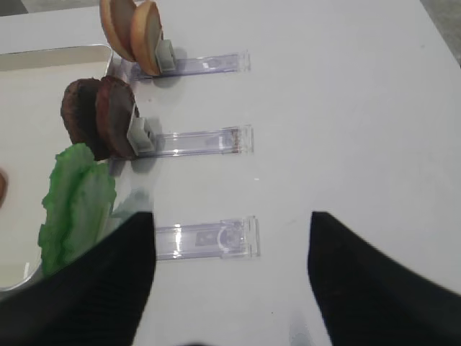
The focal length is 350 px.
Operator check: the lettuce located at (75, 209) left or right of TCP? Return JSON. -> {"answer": "left"}
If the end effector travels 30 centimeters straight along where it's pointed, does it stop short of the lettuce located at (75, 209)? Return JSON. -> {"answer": false}
